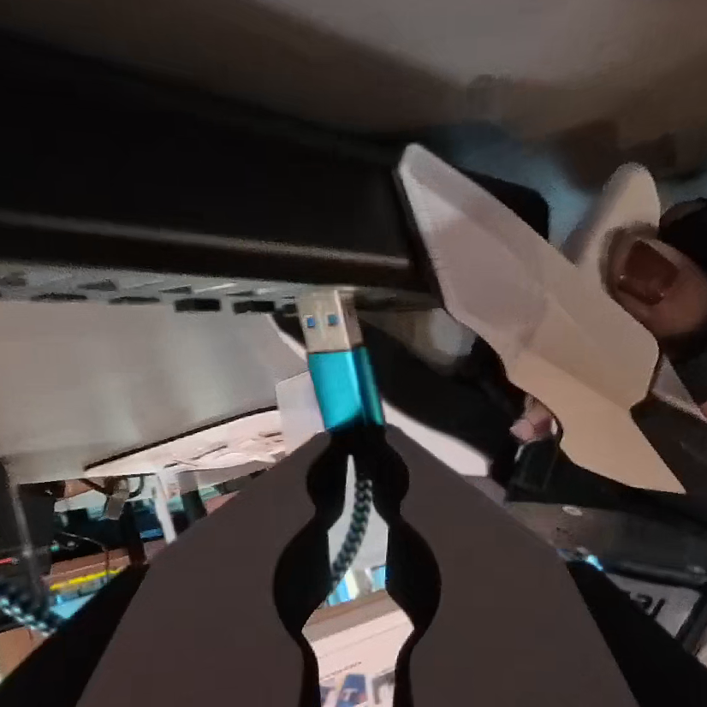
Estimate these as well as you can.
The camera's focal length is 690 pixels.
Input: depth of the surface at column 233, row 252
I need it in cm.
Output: The depth is 10.1 centimetres.
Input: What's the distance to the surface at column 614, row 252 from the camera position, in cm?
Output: Looks like 15.4 centimetres.
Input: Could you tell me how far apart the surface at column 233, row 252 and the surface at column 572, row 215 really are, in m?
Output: About 0.161 metres, straight-line.
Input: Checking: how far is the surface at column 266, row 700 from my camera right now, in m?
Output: The surface at column 266, row 700 sits about 0.069 metres away.
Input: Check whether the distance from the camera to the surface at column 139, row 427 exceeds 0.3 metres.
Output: yep
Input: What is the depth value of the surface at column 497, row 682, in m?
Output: Approximately 0.071 metres.
